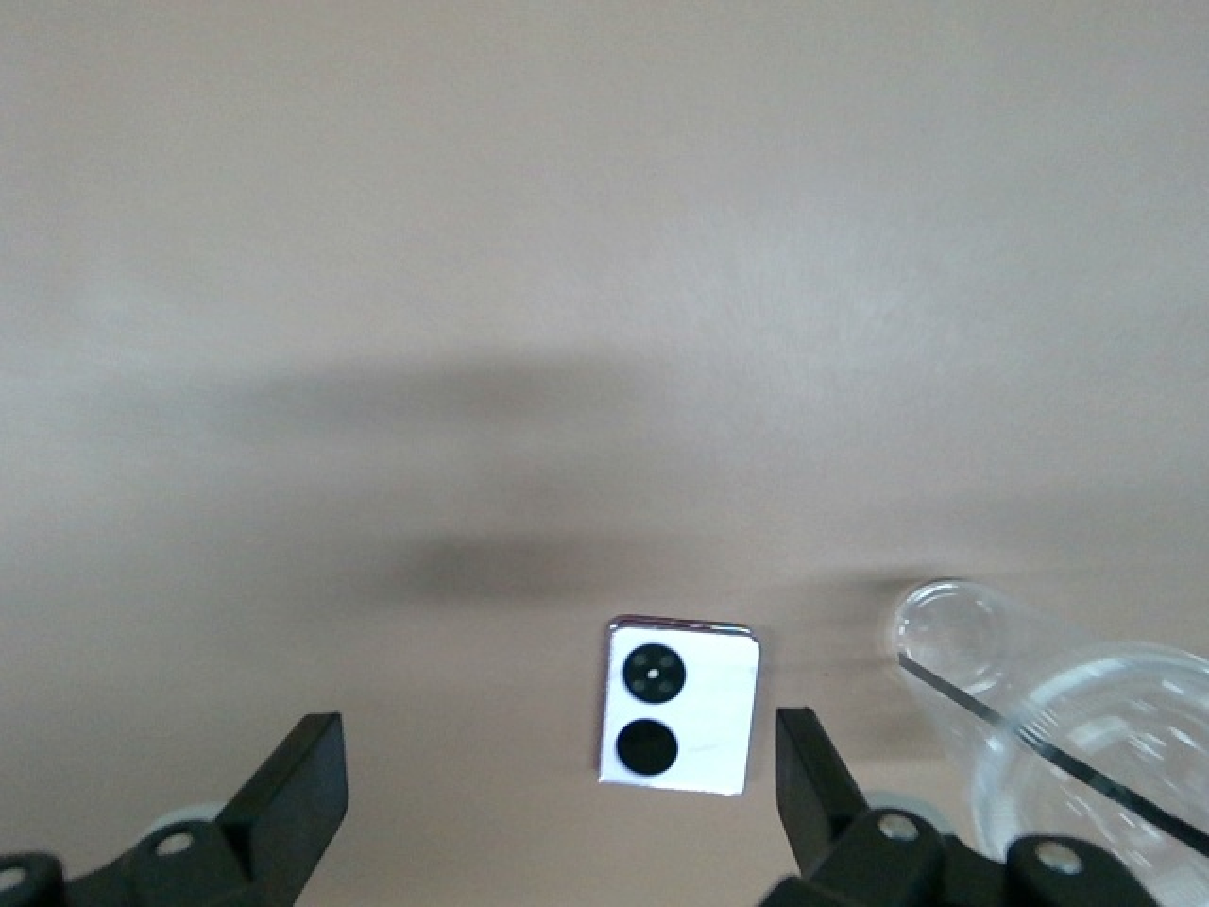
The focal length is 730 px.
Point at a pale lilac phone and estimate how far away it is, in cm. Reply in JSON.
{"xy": [681, 703], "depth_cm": 36.9}
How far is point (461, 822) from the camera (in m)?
0.387
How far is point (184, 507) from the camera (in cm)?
37.0
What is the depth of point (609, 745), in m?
0.371
